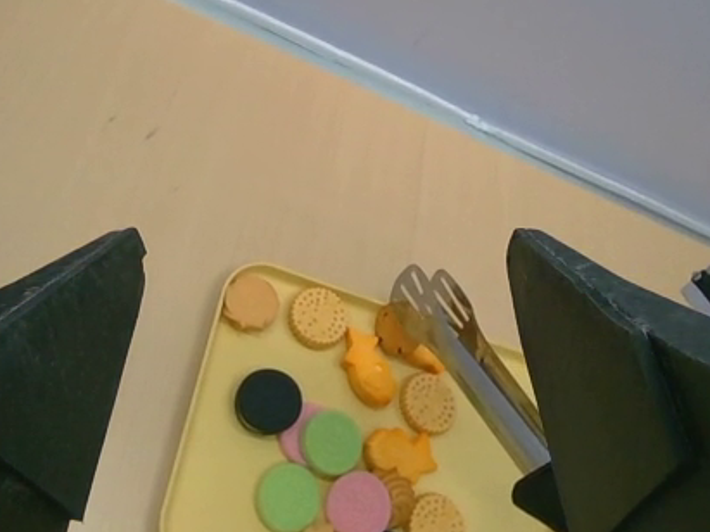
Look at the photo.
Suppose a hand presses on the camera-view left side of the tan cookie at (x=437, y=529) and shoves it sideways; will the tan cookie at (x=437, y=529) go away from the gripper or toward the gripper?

Away from the gripper.

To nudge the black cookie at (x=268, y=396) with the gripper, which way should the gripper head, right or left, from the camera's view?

Left.

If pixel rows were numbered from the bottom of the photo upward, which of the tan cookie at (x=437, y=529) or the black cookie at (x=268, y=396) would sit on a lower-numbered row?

The tan cookie.

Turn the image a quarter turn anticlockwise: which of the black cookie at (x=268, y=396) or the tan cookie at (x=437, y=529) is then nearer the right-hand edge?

The tan cookie.

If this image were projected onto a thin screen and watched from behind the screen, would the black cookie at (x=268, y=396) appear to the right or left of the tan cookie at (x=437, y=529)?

Right.

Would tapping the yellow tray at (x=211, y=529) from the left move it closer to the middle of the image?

Yes.

